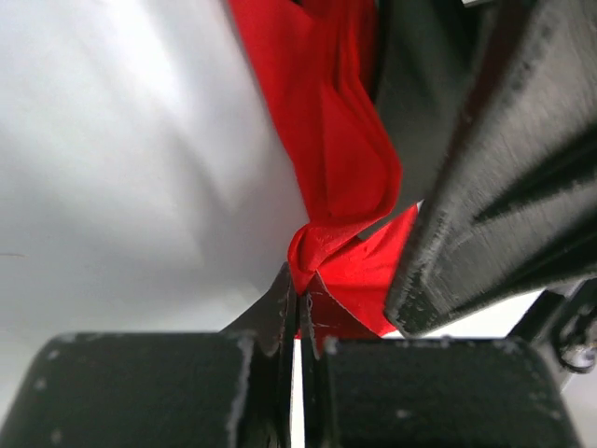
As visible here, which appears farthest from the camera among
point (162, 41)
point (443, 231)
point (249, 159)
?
point (249, 159)

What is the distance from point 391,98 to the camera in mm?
136

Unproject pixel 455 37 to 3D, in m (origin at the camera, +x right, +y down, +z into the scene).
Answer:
(0.054, -0.067, 0.128)

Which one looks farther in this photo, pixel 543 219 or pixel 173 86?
pixel 173 86

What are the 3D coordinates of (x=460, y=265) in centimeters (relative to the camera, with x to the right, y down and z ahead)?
(4.0, 1.0, 9.1)

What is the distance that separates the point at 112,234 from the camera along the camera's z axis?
11.6 cm

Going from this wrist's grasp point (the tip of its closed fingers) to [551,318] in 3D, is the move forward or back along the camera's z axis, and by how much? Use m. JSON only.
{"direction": "forward", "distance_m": 0.184}

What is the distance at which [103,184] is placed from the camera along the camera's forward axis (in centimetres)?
11.0

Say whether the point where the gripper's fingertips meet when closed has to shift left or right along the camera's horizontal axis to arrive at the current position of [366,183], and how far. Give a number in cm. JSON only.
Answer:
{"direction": "right", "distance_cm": 2.7}

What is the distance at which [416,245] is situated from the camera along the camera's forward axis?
0.089 meters

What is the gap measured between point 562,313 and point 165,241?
0.369 metres

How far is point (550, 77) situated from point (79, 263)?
13.0 centimetres

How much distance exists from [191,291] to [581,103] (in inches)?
4.96

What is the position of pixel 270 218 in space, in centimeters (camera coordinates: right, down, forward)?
(-1.2, -0.3, 14.6)

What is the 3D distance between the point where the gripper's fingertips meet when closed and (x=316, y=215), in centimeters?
2.4

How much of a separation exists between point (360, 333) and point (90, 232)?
8.7 cm

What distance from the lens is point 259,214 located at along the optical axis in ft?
0.469

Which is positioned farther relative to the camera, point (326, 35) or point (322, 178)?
point (322, 178)

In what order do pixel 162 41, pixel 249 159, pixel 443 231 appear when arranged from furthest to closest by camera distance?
pixel 249 159 > pixel 162 41 > pixel 443 231

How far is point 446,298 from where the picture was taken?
0.310ft

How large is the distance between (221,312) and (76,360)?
115mm

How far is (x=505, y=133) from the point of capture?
74mm

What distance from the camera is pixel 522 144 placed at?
0.076 meters

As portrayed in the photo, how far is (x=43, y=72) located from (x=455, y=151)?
106 millimetres

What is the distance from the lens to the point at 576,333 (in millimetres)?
356

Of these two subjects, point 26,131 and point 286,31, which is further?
point 286,31

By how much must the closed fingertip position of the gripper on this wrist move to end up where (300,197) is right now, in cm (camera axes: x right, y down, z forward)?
(0.1, -3.0, 0.2)
